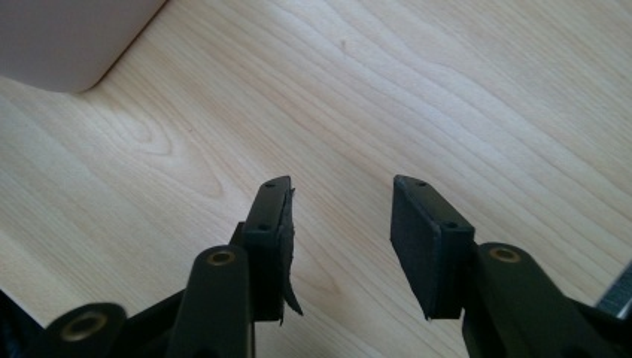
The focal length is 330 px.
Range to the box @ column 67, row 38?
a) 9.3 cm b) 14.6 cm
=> b)
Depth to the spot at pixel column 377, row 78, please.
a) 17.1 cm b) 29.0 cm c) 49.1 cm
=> a)
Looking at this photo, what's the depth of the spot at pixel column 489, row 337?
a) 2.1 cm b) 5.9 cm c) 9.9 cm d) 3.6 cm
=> b)
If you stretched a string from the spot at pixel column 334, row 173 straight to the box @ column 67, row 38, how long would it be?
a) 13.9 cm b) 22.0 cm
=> a)
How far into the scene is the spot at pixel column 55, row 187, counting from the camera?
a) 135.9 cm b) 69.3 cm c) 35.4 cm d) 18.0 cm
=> d)
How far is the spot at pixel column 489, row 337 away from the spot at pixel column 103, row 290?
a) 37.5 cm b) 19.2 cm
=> b)
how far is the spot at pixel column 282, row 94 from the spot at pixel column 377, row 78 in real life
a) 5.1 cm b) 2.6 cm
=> a)
